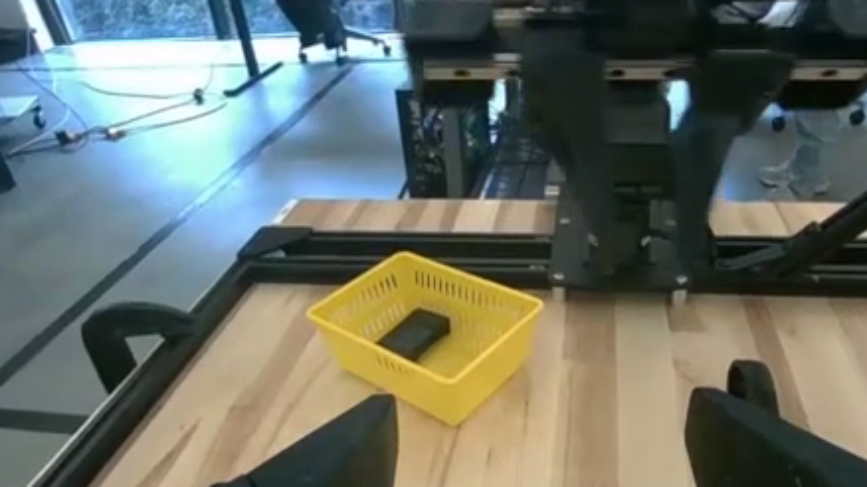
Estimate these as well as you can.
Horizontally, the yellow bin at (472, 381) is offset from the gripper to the left.
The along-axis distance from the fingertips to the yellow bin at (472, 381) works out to 30.0 centimeters.
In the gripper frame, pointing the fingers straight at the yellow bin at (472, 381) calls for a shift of 2.5 centimeters to the left and 14.4 centimeters down.
